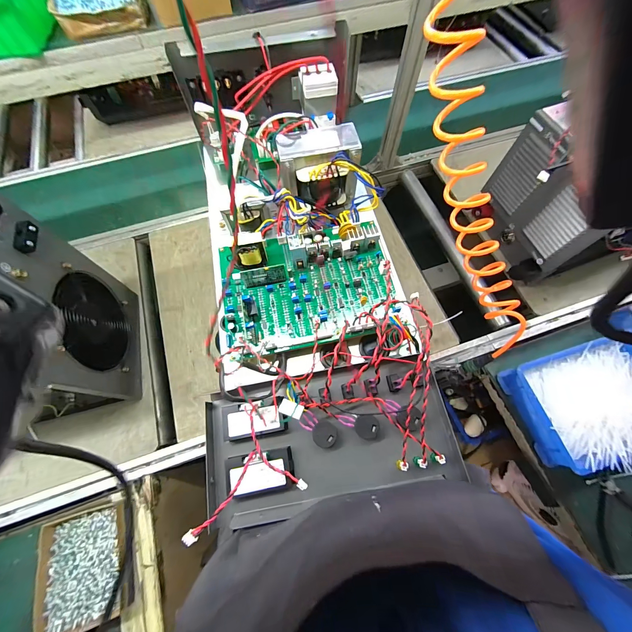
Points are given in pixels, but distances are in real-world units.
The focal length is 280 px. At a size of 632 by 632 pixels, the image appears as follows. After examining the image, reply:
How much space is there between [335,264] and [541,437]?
0.561 metres

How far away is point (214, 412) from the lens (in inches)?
13.86

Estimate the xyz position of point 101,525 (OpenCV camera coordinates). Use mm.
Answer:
(-419, 410, 540)

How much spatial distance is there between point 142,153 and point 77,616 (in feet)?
3.698

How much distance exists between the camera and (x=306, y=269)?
0.400 meters

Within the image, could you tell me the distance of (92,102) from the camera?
3.045ft

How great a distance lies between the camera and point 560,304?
0.740 meters

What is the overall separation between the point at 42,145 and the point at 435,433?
154.8cm

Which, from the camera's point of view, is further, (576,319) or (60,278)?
(576,319)

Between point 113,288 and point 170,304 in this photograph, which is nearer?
point 113,288

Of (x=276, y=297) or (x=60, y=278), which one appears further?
(x=60, y=278)

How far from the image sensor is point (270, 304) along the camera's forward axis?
384 millimetres

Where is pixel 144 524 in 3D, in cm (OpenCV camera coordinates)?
(-34.1, 41.5, 55.2)

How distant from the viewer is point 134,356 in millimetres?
673

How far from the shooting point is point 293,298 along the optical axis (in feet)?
1.238

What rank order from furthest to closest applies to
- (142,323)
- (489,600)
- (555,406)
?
(142,323) → (555,406) → (489,600)

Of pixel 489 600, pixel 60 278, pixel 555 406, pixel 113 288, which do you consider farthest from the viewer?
pixel 113 288

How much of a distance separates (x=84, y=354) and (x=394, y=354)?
1.789ft

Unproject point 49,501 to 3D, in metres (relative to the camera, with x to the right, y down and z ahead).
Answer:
(-0.594, 0.413, 0.617)

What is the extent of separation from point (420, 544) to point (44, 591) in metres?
0.724

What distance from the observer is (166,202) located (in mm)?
966

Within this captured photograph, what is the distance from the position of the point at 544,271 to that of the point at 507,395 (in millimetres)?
320

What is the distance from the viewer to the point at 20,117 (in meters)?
1.144
